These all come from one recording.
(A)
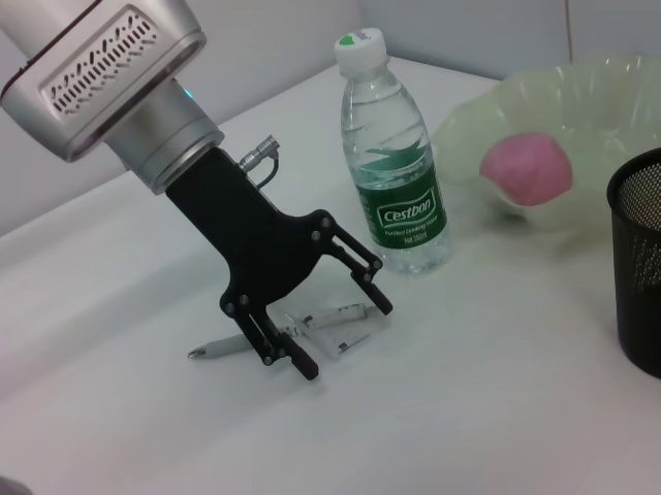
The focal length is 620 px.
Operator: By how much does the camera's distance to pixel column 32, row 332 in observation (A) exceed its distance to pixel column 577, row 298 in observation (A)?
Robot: 15.8 cm.
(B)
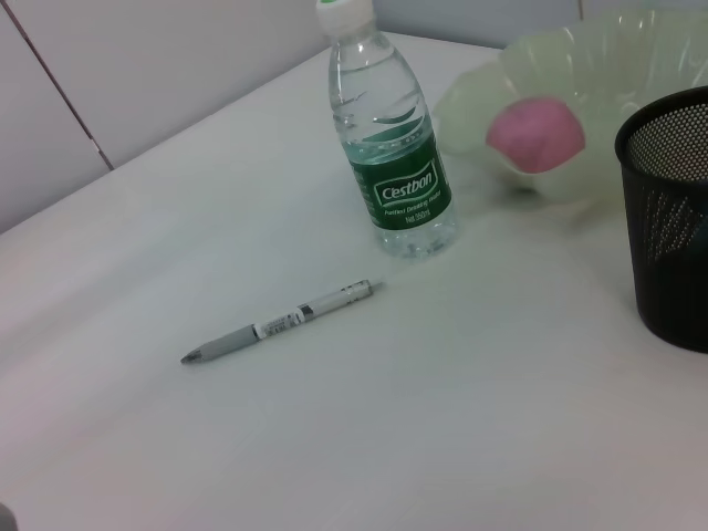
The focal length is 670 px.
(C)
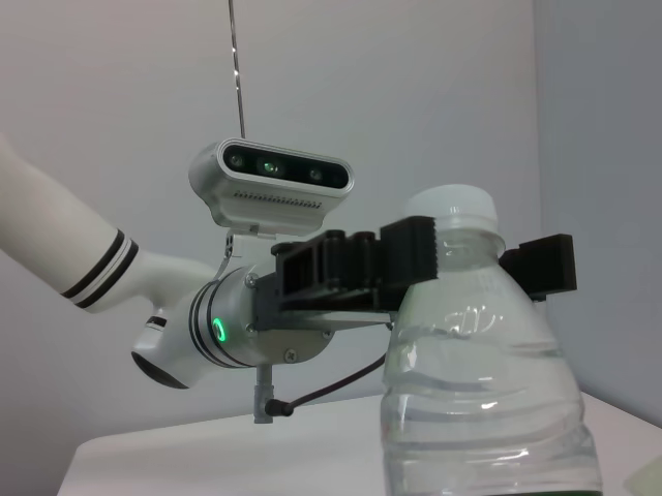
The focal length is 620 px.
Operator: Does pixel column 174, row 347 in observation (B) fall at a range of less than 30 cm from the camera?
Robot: Nope.
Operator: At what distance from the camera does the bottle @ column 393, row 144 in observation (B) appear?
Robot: 41.6 cm.
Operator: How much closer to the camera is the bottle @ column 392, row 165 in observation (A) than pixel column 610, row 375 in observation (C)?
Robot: 32.7 cm.
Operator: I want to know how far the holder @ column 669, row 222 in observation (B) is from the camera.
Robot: 29.8 cm.
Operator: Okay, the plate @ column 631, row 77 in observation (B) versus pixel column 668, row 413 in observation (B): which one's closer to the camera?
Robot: Pixel column 668, row 413 in observation (B).
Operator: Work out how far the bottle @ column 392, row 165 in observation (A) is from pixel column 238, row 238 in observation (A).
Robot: 11.9 cm.
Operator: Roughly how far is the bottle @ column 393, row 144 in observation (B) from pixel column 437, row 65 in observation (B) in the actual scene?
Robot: 35.4 cm.
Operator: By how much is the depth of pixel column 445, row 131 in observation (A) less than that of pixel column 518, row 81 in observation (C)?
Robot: 29.9 cm.
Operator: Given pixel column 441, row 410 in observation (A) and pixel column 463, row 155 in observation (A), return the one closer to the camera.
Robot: Pixel column 441, row 410 in observation (A).
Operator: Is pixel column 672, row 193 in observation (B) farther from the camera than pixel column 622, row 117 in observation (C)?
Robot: Nope.
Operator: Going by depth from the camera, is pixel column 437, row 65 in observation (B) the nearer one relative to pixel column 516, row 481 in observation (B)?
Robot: Nope.
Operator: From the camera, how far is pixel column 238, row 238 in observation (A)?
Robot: 37.2 cm.
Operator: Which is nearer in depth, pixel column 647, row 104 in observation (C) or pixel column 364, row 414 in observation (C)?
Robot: Pixel column 647, row 104 in observation (C).
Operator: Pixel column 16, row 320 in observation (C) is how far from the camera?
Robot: 71.6 cm.
